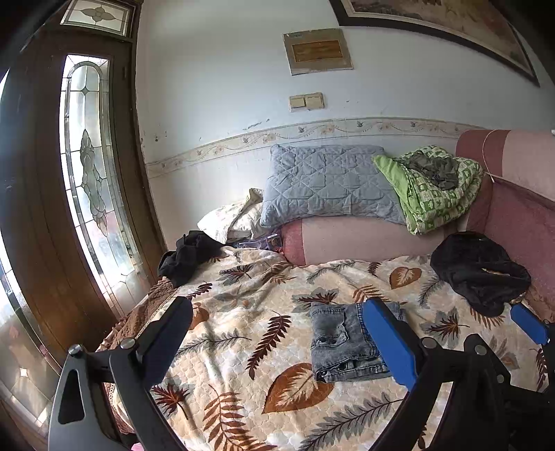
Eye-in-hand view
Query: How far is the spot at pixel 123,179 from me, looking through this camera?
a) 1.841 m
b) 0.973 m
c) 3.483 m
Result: b
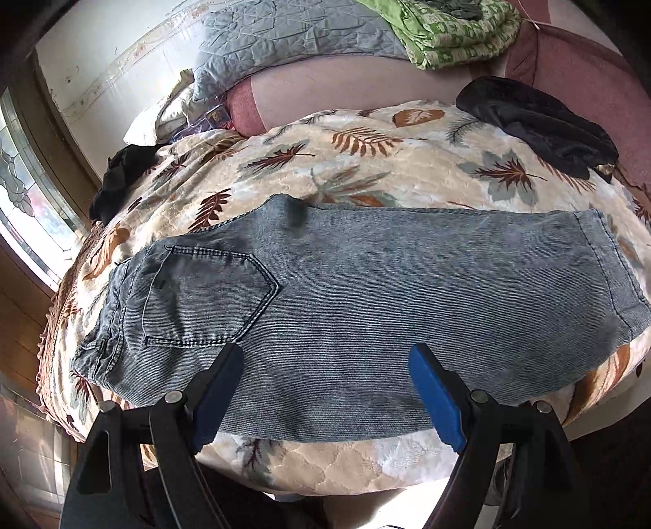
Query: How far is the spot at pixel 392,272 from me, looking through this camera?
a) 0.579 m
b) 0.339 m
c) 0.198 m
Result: c
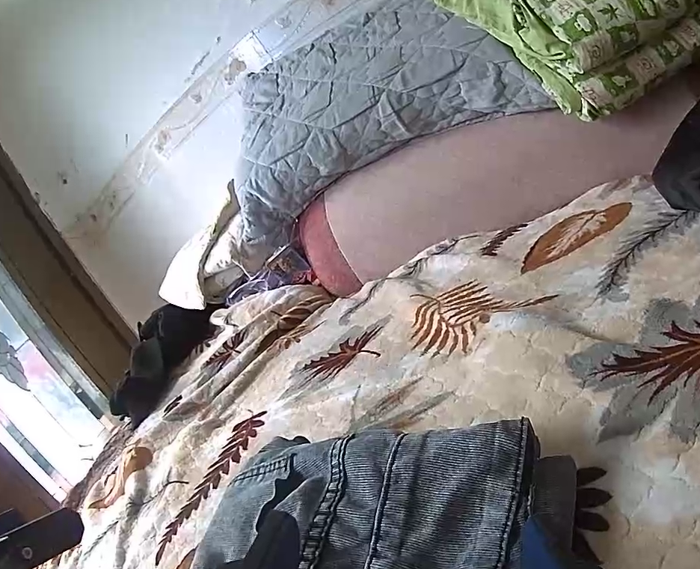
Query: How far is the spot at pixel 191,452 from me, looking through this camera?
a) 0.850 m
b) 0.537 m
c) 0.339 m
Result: b
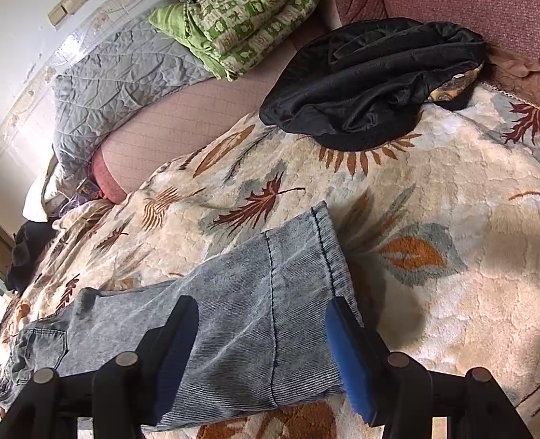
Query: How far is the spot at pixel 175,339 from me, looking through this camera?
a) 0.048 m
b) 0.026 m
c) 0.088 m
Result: c
